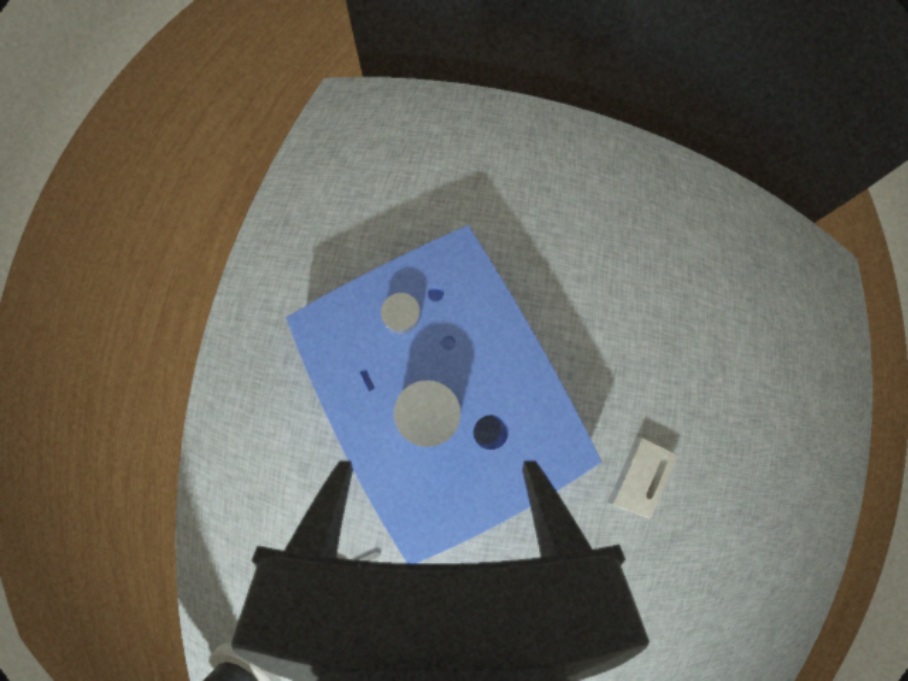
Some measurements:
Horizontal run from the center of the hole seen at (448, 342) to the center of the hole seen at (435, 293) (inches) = 1.5
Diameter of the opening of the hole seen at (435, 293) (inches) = 0.5
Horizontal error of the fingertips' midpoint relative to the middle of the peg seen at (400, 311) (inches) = 3.7
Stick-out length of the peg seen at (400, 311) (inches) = 0.4
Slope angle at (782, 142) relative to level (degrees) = 90
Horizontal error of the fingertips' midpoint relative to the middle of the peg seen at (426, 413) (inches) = 0.8
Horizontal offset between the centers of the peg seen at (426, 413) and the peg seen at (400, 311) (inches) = 2.9
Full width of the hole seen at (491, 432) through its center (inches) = 1.0
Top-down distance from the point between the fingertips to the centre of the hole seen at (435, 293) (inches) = 4.2
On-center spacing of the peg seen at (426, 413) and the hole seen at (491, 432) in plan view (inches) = 1.8
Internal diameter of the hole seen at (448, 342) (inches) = 0.4
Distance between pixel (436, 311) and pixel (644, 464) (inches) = 8.7
